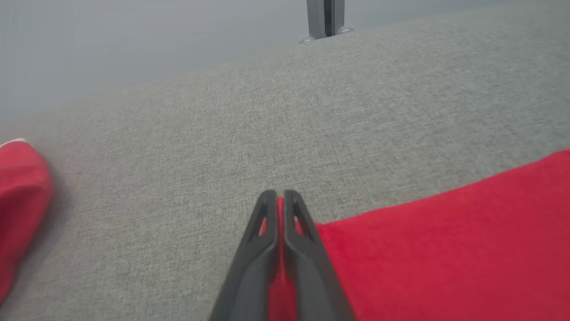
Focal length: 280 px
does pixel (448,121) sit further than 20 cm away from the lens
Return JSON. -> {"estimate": false}
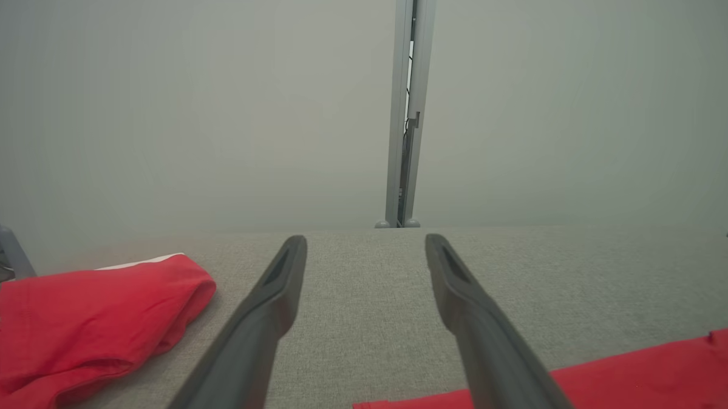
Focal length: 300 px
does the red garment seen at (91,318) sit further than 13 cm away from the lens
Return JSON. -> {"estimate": true}
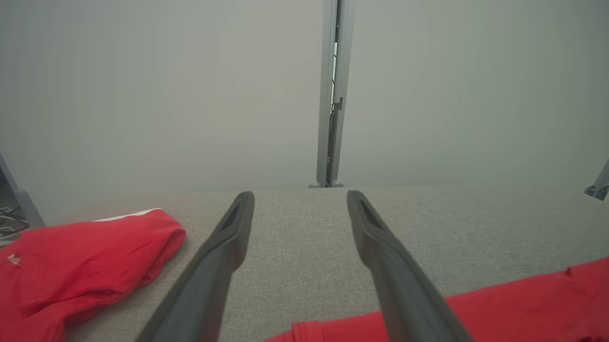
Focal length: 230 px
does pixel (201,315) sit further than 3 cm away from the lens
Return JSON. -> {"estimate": true}
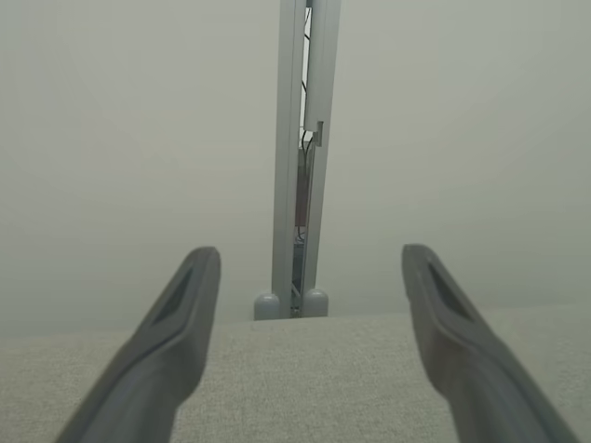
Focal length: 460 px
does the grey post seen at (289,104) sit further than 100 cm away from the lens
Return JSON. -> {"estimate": false}
